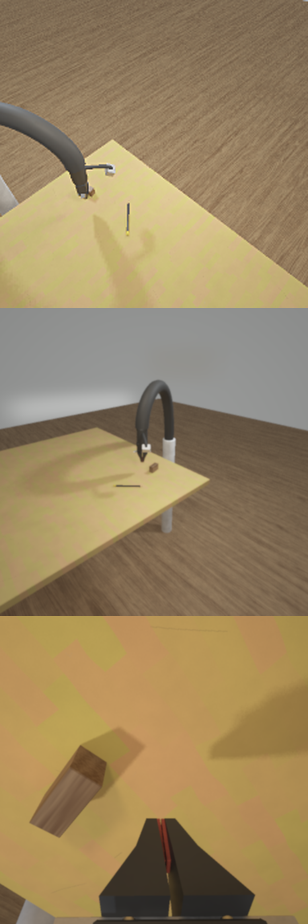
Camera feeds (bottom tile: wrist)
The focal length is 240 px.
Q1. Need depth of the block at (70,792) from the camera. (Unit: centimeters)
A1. roughly 15.6 cm

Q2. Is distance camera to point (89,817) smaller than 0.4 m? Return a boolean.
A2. true

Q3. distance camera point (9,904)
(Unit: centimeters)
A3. roughly 155.6 cm

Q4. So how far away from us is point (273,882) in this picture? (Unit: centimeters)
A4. roughly 27.6 cm

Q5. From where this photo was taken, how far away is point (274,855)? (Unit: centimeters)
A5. roughly 25.4 cm

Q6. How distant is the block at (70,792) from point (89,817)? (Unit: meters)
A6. roughly 0.063 m

